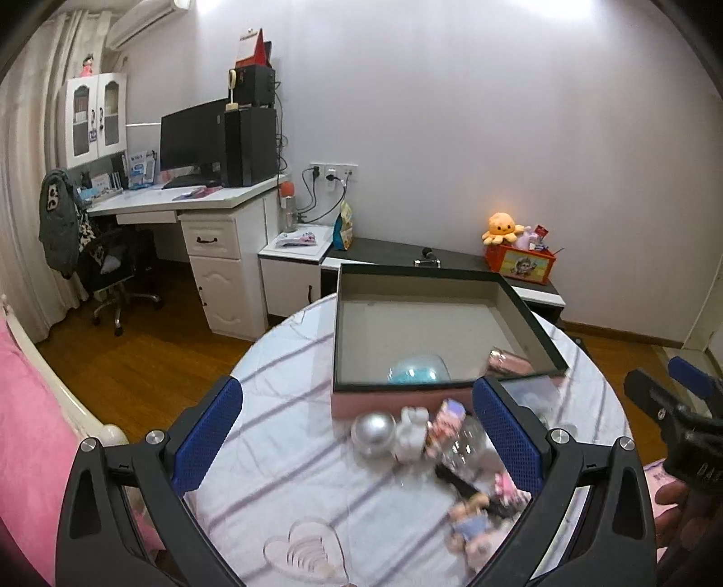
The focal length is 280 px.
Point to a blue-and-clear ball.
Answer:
(418, 368)

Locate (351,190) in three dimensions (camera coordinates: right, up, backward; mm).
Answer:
(-17, 550, -1362)

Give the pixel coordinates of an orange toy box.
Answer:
(520,261)

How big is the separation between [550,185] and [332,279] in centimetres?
123.1

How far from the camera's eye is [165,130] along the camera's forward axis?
1.136 metres

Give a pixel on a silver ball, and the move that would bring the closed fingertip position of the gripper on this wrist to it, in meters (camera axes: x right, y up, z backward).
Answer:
[373,431], offset (0.016, -0.084, -0.094)

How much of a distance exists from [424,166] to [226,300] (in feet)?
3.767

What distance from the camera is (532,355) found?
0.332m

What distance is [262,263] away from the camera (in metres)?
1.237

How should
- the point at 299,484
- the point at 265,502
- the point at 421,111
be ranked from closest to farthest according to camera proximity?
the point at 265,502 → the point at 299,484 → the point at 421,111

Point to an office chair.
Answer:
(114,265)

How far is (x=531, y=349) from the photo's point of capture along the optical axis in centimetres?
33.6

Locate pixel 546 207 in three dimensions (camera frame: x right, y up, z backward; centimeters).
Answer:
(101.8, 47.9, -116.8)

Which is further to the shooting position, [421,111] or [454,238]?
[454,238]

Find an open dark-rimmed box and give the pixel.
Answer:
(344, 325)

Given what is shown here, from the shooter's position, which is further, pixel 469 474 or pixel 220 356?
pixel 220 356

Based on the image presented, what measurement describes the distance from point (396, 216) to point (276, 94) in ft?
3.023

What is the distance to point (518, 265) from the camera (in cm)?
116.8

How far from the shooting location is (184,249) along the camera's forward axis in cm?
177.8

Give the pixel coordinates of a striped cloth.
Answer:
(280, 452)

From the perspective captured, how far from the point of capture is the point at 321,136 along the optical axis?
4.034 ft

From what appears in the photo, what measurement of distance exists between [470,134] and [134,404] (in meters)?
2.018

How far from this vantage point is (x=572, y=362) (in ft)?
1.088
